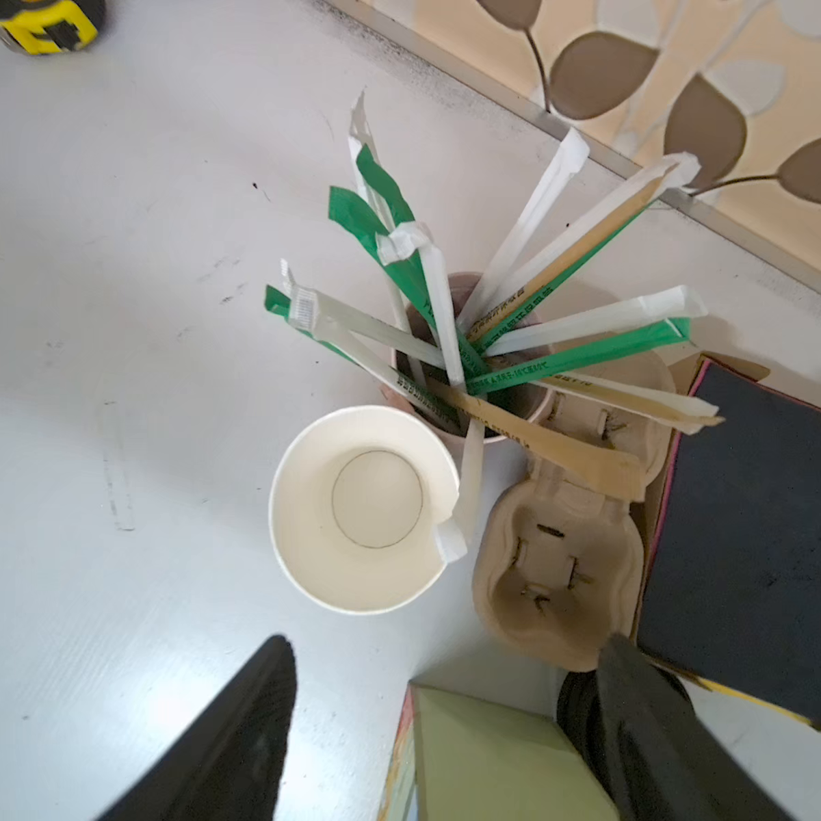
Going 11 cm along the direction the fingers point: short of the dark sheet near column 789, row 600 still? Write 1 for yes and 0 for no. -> 1
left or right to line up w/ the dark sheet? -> Right
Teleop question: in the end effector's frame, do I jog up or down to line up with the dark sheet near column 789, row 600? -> Down
